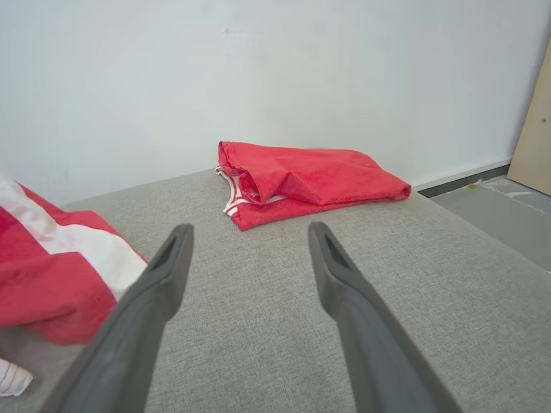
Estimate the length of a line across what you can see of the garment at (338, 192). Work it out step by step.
Actual span ≈ 22.1 cm
Endpoints: (229, 185), (407, 197)
Span in the image = √((407 - 229)² + (197 - 185)²) = 178 px
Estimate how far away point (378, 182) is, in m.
0.334
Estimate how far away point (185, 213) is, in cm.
34.1
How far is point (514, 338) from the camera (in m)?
0.187
